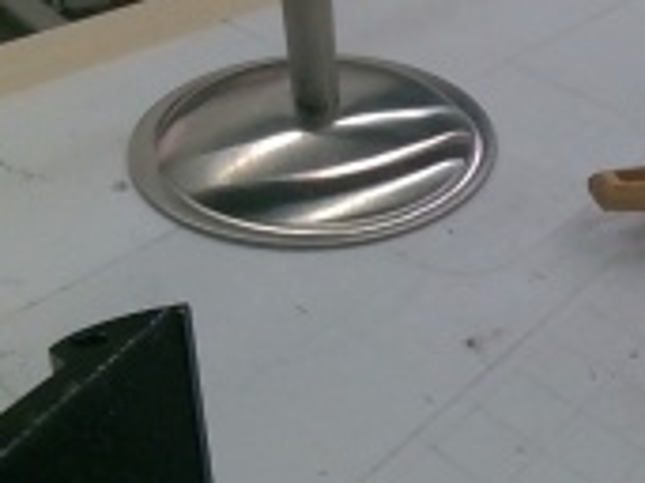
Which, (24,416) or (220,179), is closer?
(24,416)

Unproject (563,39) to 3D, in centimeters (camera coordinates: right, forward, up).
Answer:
(12.9, 42.9, 10.9)

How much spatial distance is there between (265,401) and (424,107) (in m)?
0.17

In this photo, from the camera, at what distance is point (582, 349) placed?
0.26 m

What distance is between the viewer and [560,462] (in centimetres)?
22.2

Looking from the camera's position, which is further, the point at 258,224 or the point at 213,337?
the point at 258,224

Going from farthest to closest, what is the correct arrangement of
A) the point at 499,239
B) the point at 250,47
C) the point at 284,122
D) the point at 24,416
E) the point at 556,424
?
the point at 250,47
the point at 284,122
the point at 499,239
the point at 556,424
the point at 24,416

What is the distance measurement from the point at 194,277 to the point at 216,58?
16.1cm

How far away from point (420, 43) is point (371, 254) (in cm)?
17.3

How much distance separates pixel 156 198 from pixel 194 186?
0.56 inches

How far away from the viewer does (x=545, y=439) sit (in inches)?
8.99

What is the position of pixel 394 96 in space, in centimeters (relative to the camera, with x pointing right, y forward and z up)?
(3.3, 37.3, 6.5)

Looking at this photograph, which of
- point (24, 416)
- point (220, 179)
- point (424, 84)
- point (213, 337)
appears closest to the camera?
point (24, 416)

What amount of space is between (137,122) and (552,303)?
0.655 feet

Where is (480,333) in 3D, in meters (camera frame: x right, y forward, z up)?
(0.052, 0.264, -0.030)

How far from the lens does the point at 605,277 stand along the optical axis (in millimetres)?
281

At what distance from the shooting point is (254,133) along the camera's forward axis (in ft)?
1.15

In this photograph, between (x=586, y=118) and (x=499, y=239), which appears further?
(x=586, y=118)

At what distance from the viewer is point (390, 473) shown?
0.23 m

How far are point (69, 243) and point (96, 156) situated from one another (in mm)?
56

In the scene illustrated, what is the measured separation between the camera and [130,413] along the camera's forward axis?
0.08m

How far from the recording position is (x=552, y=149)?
347 mm

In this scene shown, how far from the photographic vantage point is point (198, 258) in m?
0.30
